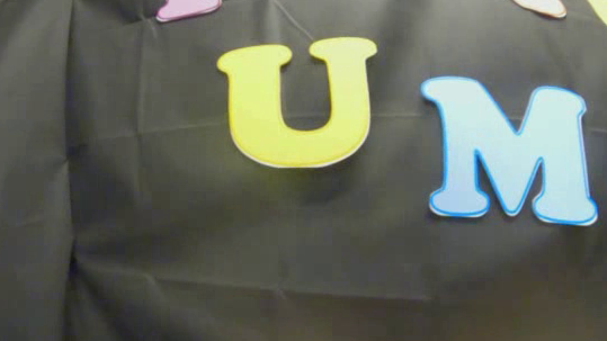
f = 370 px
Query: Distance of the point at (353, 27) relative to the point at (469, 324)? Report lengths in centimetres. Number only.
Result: 84.2
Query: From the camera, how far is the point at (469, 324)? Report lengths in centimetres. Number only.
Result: 69.0
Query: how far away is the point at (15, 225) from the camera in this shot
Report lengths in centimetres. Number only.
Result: 74.0
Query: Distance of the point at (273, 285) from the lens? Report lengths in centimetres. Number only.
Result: 79.3
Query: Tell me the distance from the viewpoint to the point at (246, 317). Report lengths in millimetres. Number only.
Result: 795
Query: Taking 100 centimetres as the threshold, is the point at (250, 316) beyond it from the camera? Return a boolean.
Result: False
